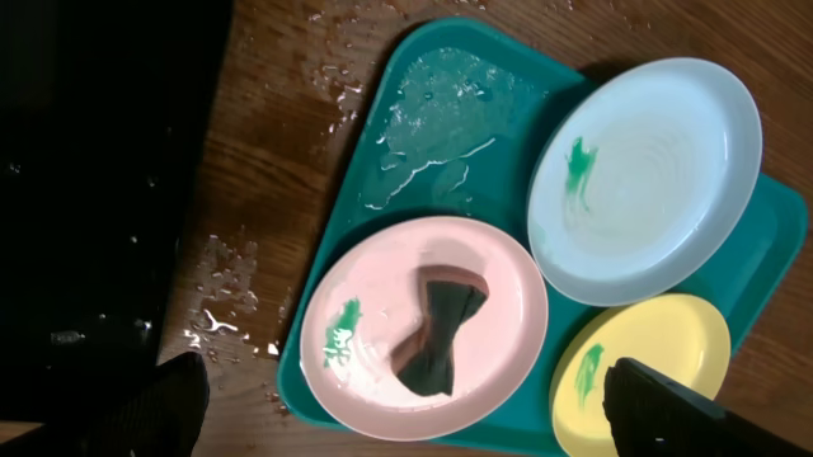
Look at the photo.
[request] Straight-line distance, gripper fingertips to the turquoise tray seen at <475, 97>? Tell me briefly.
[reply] Estimated at 222 mm.
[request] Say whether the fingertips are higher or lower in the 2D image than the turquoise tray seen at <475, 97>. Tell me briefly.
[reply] The fingertips are lower in the 2D image.
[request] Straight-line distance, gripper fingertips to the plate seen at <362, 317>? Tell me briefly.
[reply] Estimated at 214 mm.
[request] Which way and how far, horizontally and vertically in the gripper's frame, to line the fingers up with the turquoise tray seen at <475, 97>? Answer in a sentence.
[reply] Move the gripper 45 mm to the right and 31 mm up.
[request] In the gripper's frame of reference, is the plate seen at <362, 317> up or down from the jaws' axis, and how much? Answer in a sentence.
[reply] The TCP, moving up or down in the end effector's frame to center on the plate seen at <362, 317>, needs to go 120 mm down.
